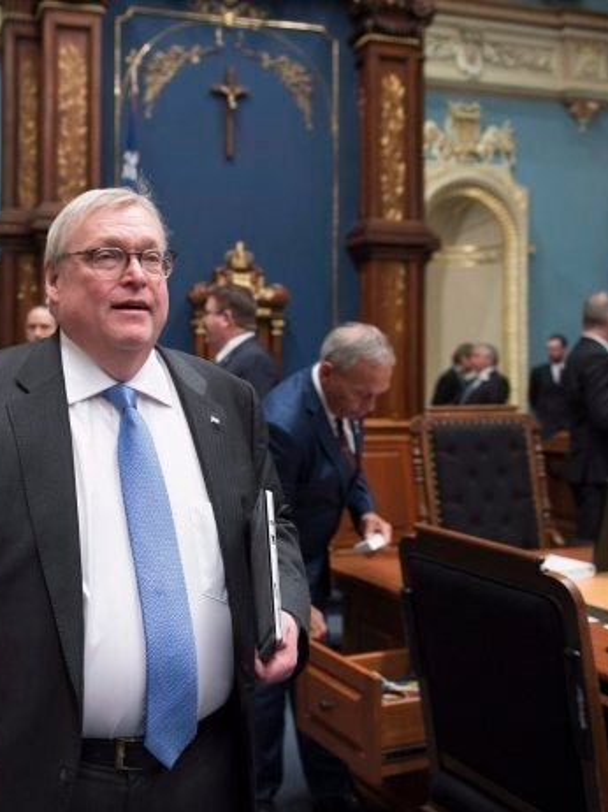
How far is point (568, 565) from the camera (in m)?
3.057
